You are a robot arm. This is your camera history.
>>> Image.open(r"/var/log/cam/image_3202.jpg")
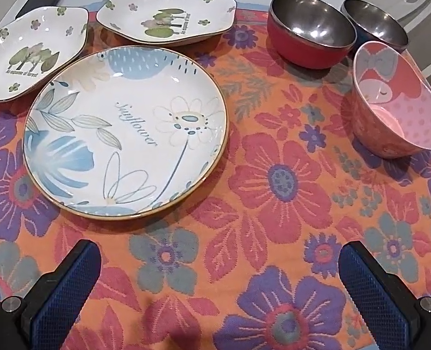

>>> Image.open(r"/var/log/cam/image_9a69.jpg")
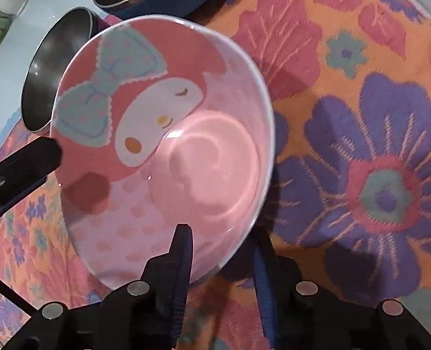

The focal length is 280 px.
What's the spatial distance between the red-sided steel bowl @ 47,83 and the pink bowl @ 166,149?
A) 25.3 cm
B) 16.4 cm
B

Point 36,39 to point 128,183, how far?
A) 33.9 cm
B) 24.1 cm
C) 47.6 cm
C

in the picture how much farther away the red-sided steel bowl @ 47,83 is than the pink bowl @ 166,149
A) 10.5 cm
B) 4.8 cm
B

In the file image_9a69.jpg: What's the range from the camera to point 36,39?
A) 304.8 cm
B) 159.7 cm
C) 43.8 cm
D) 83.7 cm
C

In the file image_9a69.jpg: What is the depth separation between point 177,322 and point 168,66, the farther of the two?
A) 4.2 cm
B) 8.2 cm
B

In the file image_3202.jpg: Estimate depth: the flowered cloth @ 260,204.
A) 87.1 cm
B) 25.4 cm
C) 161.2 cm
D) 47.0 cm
B

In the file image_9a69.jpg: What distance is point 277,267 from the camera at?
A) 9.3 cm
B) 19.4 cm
A

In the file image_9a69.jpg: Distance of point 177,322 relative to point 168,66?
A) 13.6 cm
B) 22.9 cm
A

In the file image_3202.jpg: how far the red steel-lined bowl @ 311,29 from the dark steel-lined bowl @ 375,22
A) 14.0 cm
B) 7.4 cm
A

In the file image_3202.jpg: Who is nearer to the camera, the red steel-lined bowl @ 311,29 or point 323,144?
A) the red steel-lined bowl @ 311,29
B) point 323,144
B

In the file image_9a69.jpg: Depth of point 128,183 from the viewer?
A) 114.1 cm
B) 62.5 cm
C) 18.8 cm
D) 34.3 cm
C

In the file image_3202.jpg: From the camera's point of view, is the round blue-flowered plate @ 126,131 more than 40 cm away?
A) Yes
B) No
B

